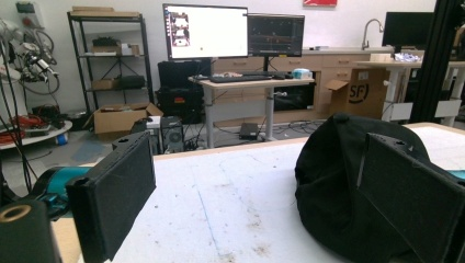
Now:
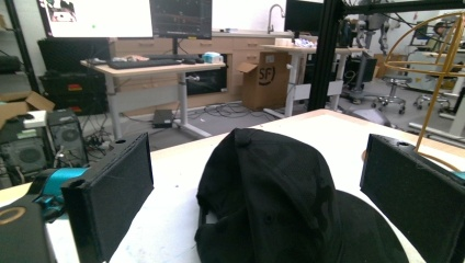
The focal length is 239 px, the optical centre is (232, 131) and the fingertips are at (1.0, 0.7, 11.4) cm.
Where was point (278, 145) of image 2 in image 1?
[373, 123]
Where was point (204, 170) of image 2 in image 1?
[301, 151]
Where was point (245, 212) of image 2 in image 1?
[342, 171]
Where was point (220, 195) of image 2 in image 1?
[316, 170]
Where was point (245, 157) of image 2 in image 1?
[343, 129]
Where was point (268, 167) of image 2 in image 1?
[364, 136]
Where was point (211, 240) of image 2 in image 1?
[310, 193]
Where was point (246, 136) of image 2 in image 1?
[345, 115]
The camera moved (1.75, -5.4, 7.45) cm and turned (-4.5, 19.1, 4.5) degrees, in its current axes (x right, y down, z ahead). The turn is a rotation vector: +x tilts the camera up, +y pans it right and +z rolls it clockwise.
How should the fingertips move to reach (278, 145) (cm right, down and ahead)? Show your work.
In image 1: (373, 123)
Lens distortion: small
Without the rotation = (373, 123) rotated by (4.5, -19.1, -4.5) degrees = (279, 99)
Shift in y = 99 - 145 = -46 px
Pixels from centre = 99 - 131 = -32 px
Depth = (focal length * move down - pixels from centre * move ahead) / shift = (239 * (-5.4) - (-32) * 7.45) / (-46) = (-1290.6 - (-238.4)) / (-46) = -1052.2 / (-46) = 22.9 cm
Right of the camera = (x - centre x) * depth / focal length = (278 - 232) * 22.9 / 239 = 4.4 cm
Down from the camera = (y - centre y) * depth / focal length = (145 - 131) * 22.9 / 239 = 1.3 cm
Offset = (right, down, depth) - fingertips = (4.4, 1.3, 22.9) - (1.0, 0.7, 11.4) = (3.4, 0.6, 11.5) cm
Would closing now pinch that exact spot? no
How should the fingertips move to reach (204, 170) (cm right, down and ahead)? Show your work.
In image 1: (301, 151)
Lens distortion: small
Without the rotation = (301, 151) rotated by (4.5, -19.1, -4.5) degrees = (220, 129)
Shift in y = 129 - 170 = -41 px
Pixels from centre = 129 - 131 = -2 px
Depth = (focal length * move down - pixels from centre * move ahead) / shift = (239 * (-5.4) - (-2) * 7.45) / (-41) = (-1290.6 - (-14.9)) / (-41) = -1275.7 / (-41) = 31.1 cm
Right of the camera = (x - centre x) * depth / focal length = (204 - 232) * 31.1 / 239 = -3.6 cm
Down from the camera = (y - centre y) * depth / focal length = (170 - 131) * 31.1 / 239 = 5.1 cm
Offset = (right, down, depth) - fingertips = (-3.6, 5.1, 31.1) - (1.0, 0.7, 11.4) = (-4.6, 4.4, 19.7) cm
Would closing now pinch that exact spot? no
